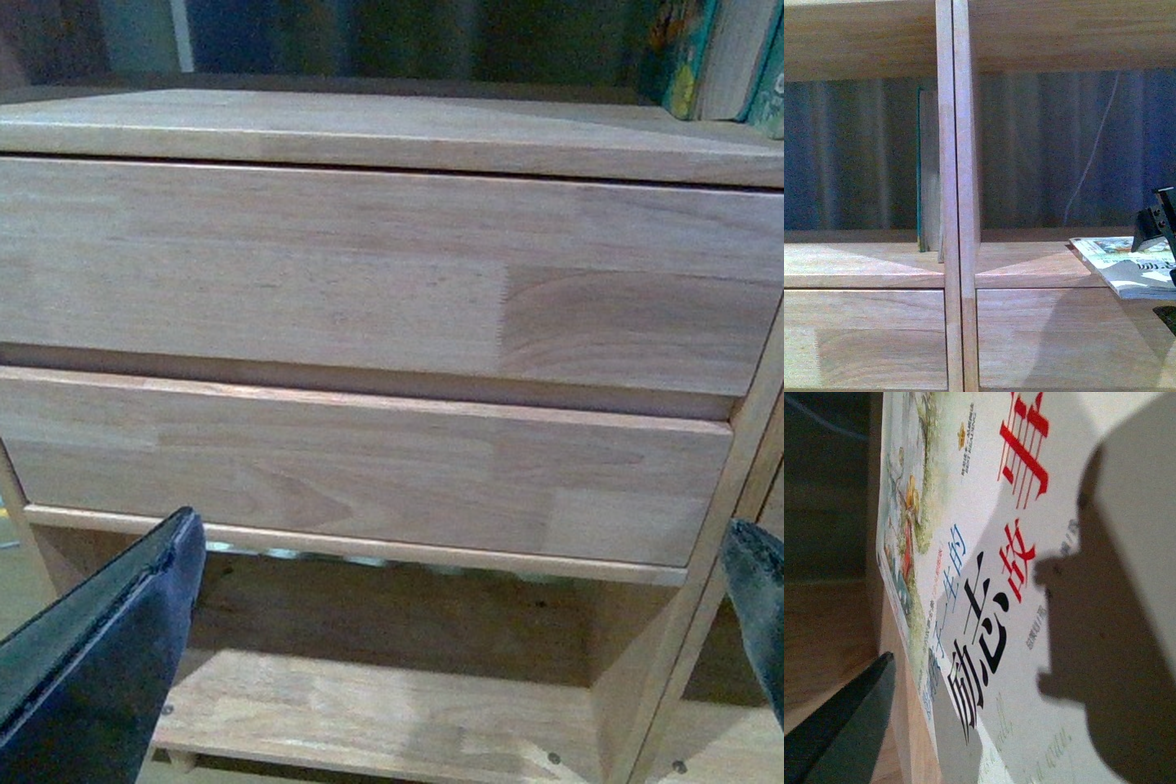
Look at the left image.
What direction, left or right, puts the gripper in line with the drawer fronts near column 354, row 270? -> left
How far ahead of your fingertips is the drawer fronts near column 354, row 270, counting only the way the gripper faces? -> 31.9 centimeters
